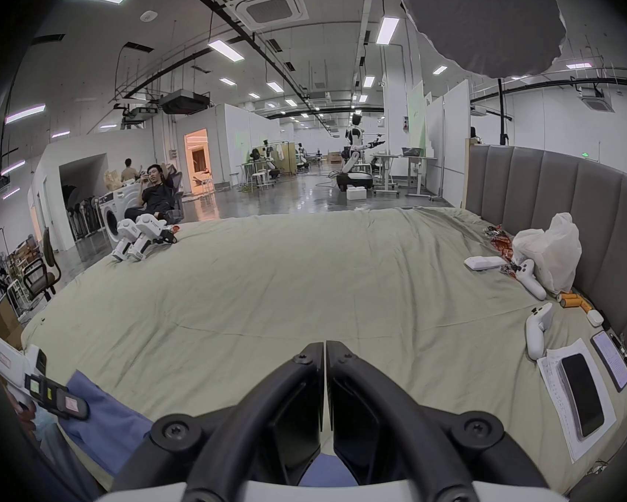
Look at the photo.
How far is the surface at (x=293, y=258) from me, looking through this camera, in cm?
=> 60 cm
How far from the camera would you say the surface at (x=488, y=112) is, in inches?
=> 190 in
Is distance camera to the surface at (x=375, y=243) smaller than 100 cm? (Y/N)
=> Y
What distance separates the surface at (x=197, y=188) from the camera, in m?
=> 6.26 m
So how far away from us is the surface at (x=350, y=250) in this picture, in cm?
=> 61 cm
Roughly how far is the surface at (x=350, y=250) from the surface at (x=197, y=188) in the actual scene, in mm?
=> 7260 mm
